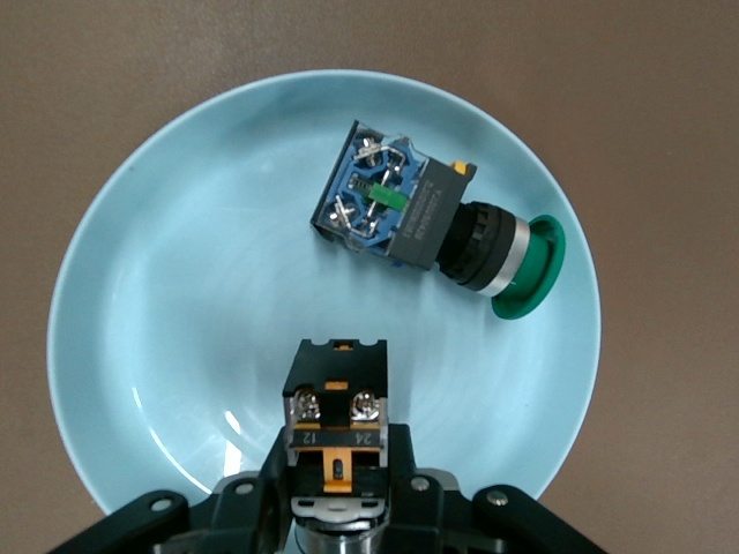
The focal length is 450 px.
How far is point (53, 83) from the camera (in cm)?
13.9
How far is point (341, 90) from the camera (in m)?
0.14
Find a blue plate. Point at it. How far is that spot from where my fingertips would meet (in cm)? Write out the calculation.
Where the fingertips would meet: at (345, 451), depth: about 16.4 cm
Blue plate: at (199, 274), depth: about 15.2 cm
Ahead = object depth - fingertip depth = 15.2 - 16.4 = -1.2 cm
Right of the fingertips: about -4.9 cm
Down from the fingertips: about -6.5 cm
Total distance = sqrt(ahead^2 + right^2 + down^2) = sqrt((-1.2)^2 + (-4.9)^2 + (-6.5)^2) = 8.2 cm
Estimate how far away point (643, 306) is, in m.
0.19
